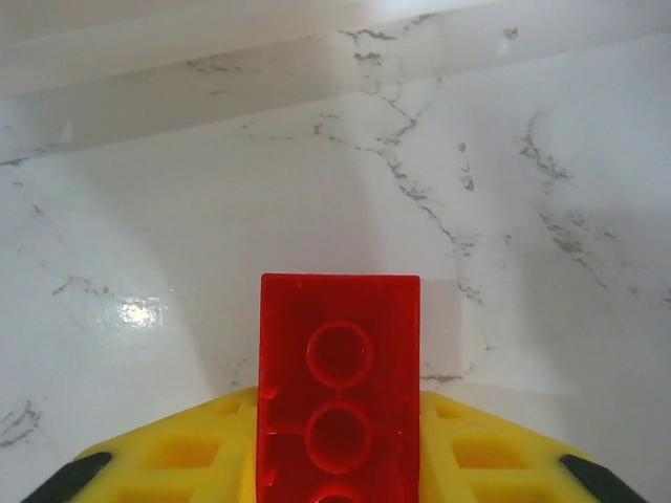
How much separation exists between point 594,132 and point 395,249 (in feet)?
0.20

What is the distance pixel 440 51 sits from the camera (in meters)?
0.11

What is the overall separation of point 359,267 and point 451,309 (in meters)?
0.03

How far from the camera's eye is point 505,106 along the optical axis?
10.9 centimetres

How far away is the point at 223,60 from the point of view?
0.12 metres

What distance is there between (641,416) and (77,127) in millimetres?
164

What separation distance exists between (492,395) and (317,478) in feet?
0.16

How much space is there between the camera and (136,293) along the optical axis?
0.354 feet

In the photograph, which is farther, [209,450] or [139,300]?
[139,300]

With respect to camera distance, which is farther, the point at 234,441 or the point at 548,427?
the point at 548,427

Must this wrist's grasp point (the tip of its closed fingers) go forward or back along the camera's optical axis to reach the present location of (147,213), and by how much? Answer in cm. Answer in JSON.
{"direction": "forward", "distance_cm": 1.7}

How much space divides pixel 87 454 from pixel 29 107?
0.10 metres

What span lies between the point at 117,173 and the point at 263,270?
4.9 cm

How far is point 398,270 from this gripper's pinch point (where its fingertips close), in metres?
0.04

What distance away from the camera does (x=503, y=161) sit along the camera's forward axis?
0.11 metres

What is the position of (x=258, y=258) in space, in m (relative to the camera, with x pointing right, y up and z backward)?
(-0.020, -0.001, -0.107)

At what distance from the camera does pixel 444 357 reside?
0.333 ft

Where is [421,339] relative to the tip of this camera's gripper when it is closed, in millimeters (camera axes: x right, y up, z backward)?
(21, 15, -9)

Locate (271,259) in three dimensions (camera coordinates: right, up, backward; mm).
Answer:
(-17, -1, -107)

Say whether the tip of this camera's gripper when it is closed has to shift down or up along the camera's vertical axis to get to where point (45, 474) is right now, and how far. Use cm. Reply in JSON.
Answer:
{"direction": "down", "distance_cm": 1.9}

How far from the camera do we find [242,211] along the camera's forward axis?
109 millimetres

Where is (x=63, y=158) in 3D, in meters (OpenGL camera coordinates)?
(-0.076, 0.027, -0.114)

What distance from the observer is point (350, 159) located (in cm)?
10.9

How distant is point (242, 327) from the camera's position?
0.345 ft

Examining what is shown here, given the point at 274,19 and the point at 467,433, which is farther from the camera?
the point at 274,19
